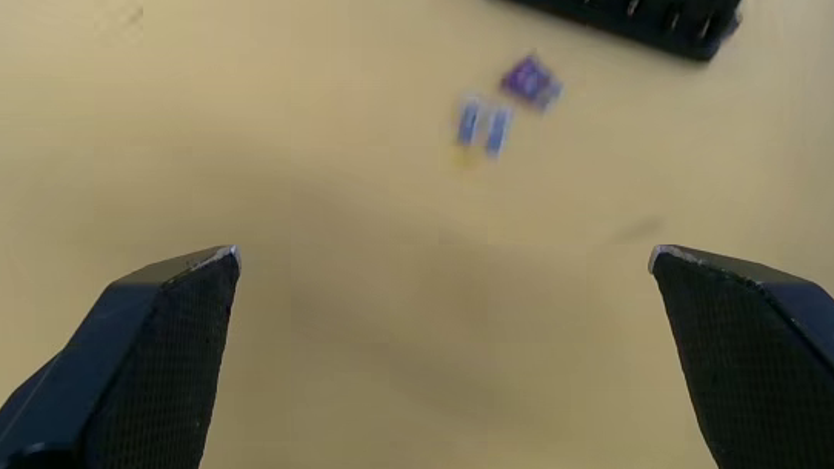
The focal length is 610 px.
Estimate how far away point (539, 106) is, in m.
0.22
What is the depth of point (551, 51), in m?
0.23
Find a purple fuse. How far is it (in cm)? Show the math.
Pixel: (531, 80)
Edges: (514, 67), (550, 103)
Apparent size = sqrt((550 - 514)**2 + (103 - 67)**2) = 51 px
Real size ~ 1.8 cm
Depth = focal length * real size / apparent size = 610 * 1.8 / 51 = 21.5 cm
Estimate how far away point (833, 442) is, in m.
0.06
